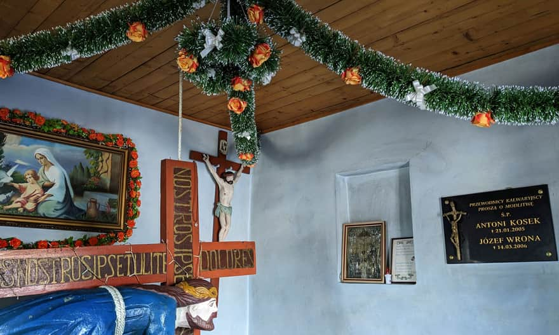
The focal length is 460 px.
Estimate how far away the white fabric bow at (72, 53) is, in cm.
162.3
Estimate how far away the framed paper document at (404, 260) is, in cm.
308.8
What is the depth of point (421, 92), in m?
1.49
